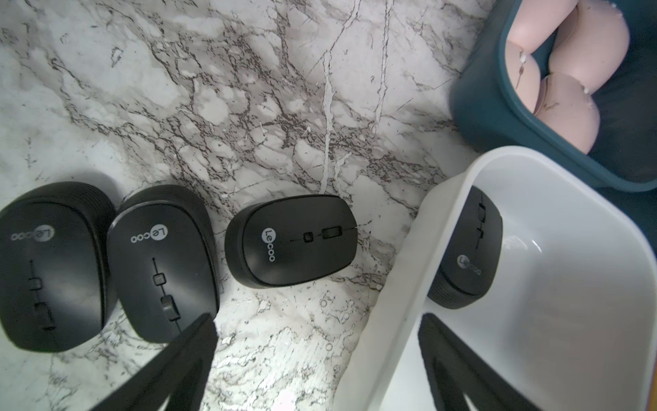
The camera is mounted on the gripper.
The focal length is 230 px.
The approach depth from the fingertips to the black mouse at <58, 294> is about 1.4 in.
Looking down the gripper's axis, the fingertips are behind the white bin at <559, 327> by 2.6 in.
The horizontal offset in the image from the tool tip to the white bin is 7.8 in right.
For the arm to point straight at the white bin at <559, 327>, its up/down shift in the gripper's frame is 3.4 in down.
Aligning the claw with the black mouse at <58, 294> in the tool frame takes 6.2 in left and 0.8 in down.
